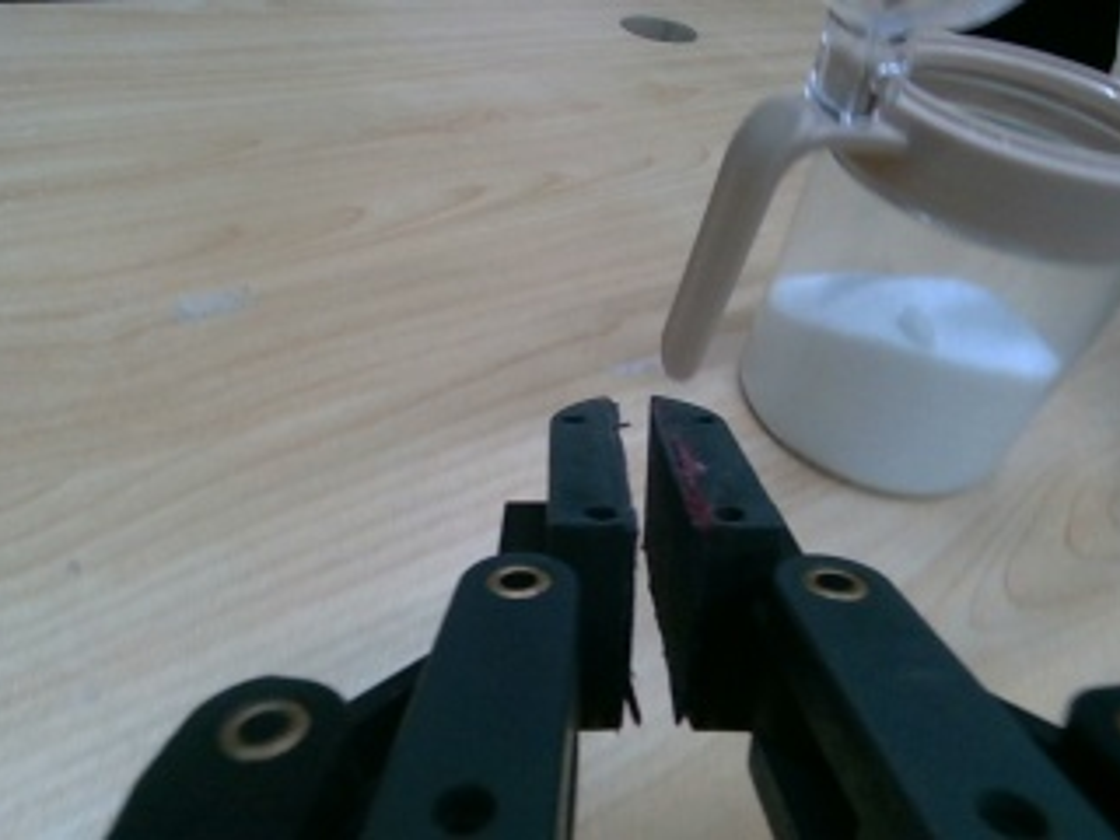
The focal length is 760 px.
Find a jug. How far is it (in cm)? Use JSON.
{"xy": [1006, 176], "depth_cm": 14.3}
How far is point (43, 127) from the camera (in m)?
0.285
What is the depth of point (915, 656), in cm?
6.2
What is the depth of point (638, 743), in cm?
14.6
